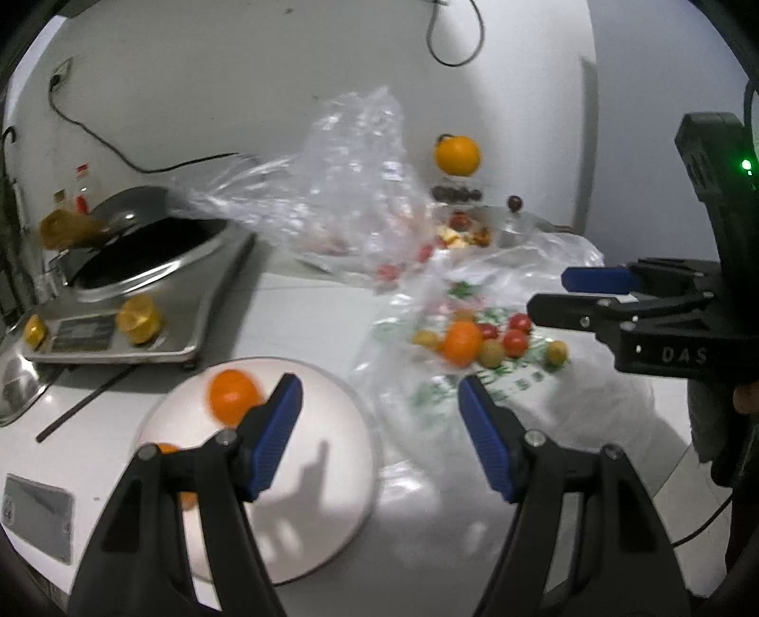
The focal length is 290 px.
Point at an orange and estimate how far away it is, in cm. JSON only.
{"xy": [462, 341], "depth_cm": 24.2}
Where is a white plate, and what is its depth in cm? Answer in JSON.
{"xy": [317, 502], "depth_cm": 14.6}
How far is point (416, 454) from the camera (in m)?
0.182
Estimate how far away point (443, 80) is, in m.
0.524
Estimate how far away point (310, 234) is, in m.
0.384
